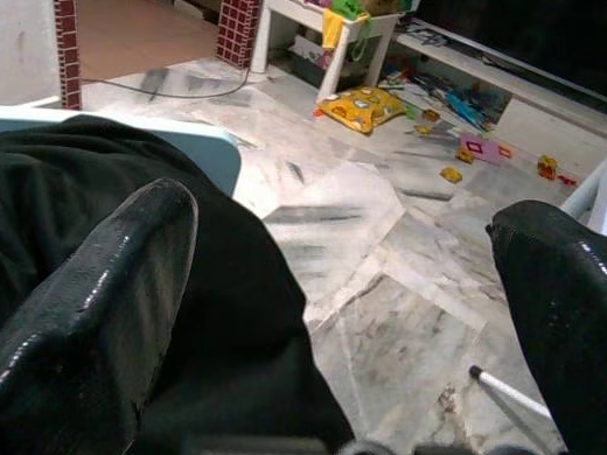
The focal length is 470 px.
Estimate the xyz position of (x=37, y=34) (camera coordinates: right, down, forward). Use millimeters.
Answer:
(-740, -538, 1294)

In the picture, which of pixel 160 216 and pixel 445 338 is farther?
pixel 445 338

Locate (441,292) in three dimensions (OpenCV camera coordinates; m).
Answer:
(0.386, 0.181, 1.344)

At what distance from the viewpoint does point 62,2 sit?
128.0 cm

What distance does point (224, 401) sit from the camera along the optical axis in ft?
0.948

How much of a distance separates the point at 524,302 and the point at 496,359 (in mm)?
1242

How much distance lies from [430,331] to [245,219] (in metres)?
0.928

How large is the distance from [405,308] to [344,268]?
0.630ft

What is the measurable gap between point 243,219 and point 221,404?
16.6 centimetres

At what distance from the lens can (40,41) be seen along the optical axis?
1309 mm

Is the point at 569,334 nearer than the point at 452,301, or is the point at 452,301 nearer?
the point at 569,334

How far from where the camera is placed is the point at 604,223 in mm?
409

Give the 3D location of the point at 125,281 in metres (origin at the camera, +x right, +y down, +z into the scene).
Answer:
(-0.025, 0.008, 0.067)

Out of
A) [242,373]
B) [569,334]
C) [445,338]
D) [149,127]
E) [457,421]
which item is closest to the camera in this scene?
[569,334]

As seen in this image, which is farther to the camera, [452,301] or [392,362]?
[452,301]

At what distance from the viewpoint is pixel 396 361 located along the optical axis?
1.131 m

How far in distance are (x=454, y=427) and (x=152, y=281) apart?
1.098 meters

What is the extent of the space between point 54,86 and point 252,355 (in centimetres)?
140.3

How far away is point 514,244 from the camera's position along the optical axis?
9.2 centimetres

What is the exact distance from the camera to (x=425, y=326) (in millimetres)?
1235

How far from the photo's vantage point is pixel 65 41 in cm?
134.4

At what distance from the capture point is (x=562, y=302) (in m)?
0.077

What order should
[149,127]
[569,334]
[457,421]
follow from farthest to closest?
1. [457,421]
2. [149,127]
3. [569,334]
